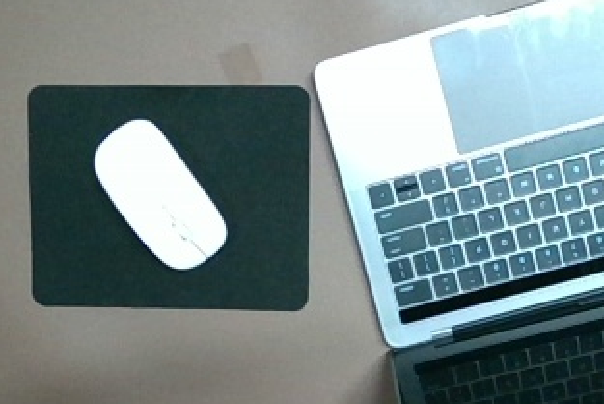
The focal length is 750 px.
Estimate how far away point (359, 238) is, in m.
0.536
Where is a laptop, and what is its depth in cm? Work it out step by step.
Pixel: (572, 149)
Edge pixels: (525, 7), (603, 298)
Span in pixels = √((603 − 525)² + (298 − 7)²) = 301 px
True span ≈ 21.1 cm
Distance = focal length × true span / span in pixels = 750 × 21.1 / 301 = 52.6 cm
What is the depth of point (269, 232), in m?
0.543
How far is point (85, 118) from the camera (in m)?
0.541
